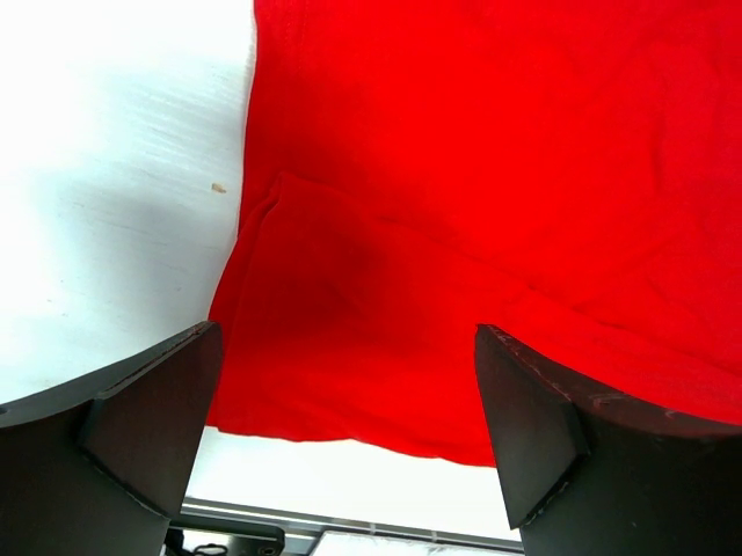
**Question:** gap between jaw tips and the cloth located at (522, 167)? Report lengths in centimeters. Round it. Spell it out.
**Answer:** twelve centimetres

